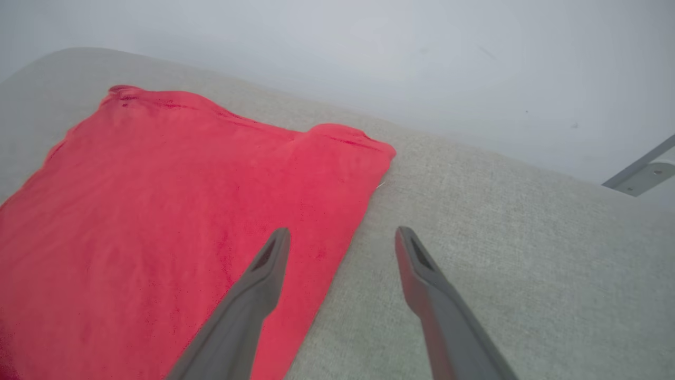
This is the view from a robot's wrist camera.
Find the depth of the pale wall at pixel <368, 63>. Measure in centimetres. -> Maybe 39.9 cm.
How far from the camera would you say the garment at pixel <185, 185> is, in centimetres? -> I'd estimate 24.6 cm.
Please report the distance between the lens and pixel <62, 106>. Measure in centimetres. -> 33.8 cm from the camera.
